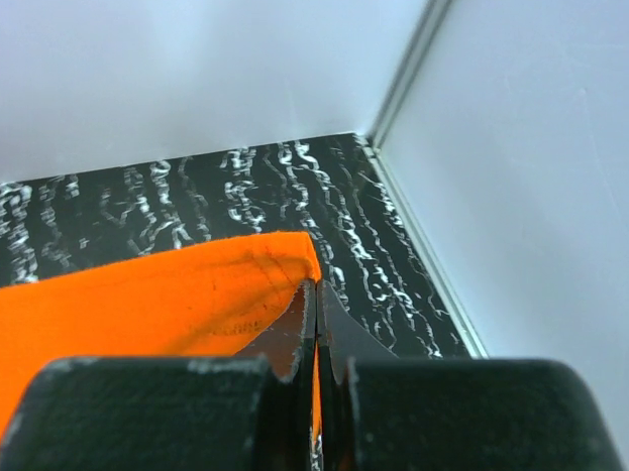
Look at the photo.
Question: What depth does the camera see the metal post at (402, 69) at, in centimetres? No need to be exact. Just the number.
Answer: 67

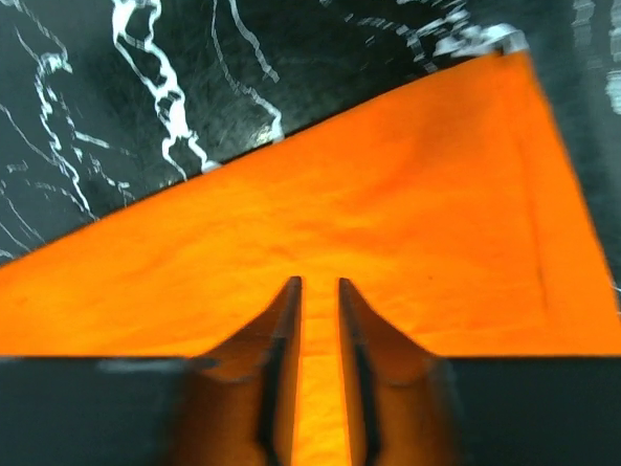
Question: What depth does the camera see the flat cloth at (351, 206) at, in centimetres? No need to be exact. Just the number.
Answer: 19

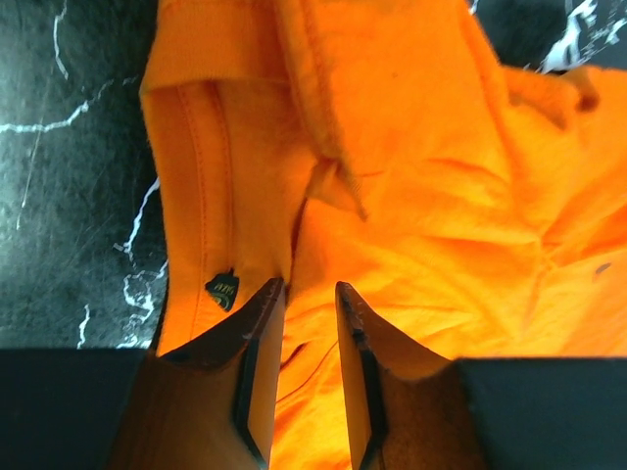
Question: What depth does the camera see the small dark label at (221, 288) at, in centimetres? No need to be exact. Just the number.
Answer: 14

